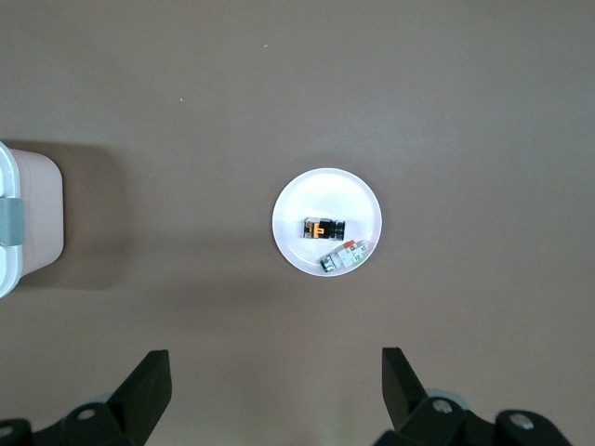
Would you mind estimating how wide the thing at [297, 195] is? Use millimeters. 186
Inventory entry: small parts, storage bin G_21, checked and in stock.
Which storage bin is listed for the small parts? The small parts are listed in storage bin G_21.
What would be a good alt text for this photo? Two small, colourful objects sit on a round white plate, with a pale container at the left edge and black gripper fingers below.
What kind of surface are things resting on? They are on a plain, smooth, grey-brown surface.
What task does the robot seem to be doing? Possibly picking or placing small objects
